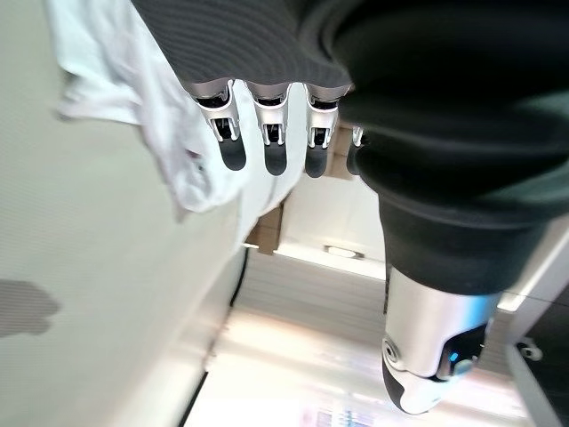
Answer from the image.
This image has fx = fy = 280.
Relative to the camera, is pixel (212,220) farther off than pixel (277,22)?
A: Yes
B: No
A
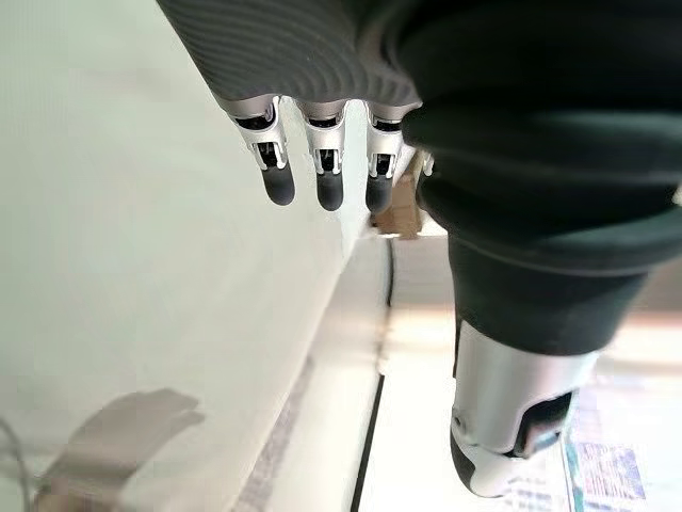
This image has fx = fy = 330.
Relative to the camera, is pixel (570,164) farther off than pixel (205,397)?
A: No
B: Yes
A
